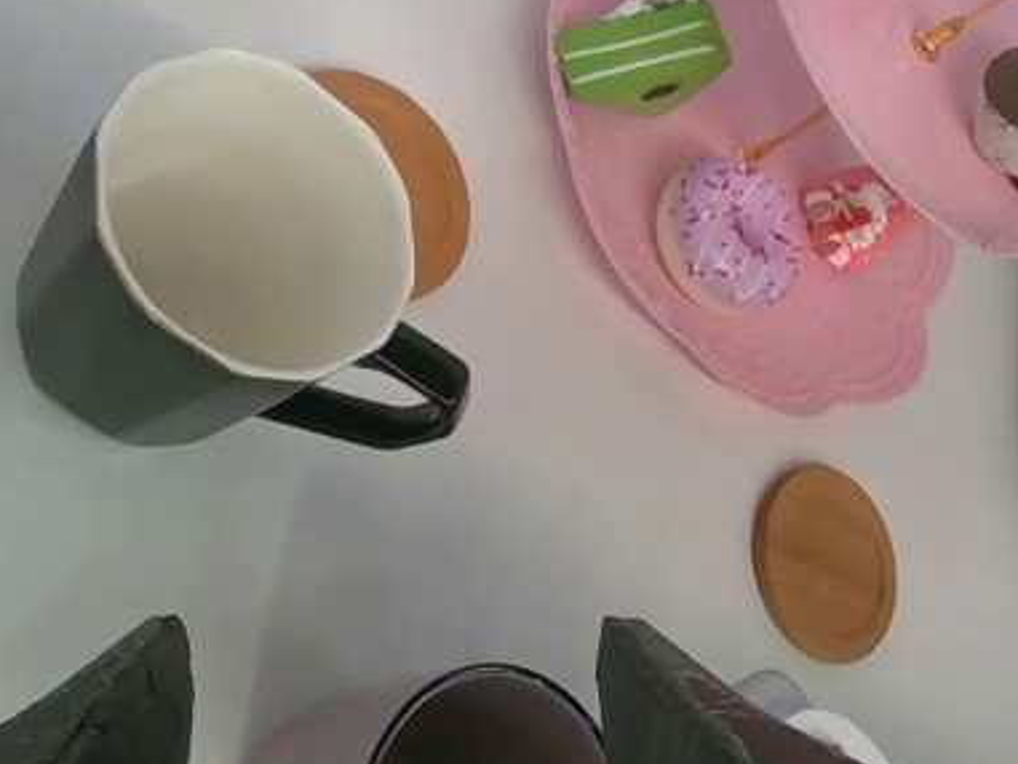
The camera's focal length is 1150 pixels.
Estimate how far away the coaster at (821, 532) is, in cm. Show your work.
True size: about 8.7 cm
Edge pixels: (795, 474), (857, 659)
Apparent size = sqrt((857 - 795)^2 + (659 - 474)^2) = 195 px
Depth = focal length * true size / apparent size = 1150 * 8.7 / 195 = 51.3 cm
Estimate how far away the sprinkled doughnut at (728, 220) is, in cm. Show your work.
True size: about 6.3 cm
Edge pixels: (728, 158), (728, 305)
Apparent size = 305 - 158 = 147 px
Depth = focal length * true size / apparent size = 1150 * 6.3 / 147 = 49.3 cm
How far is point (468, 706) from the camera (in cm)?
32.6
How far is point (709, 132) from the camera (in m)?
0.532
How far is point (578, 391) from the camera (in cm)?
46.3
